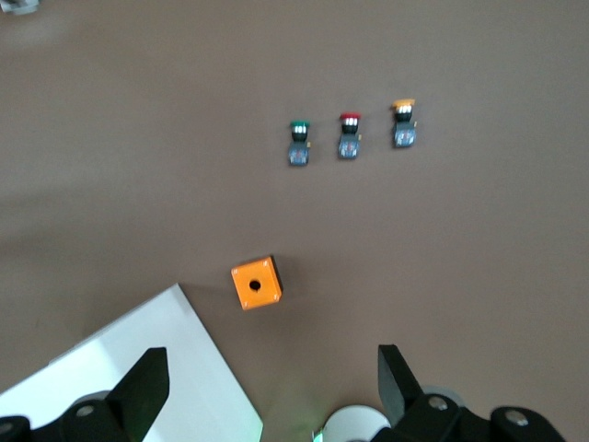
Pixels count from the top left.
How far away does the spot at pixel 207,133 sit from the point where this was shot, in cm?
69.4 cm
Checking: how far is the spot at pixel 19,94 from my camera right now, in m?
0.724 m
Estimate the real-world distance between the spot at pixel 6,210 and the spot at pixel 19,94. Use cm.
24.6 cm
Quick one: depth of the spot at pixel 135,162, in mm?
716 mm
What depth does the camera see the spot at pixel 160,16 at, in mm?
673 mm
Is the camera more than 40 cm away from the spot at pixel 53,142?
Yes
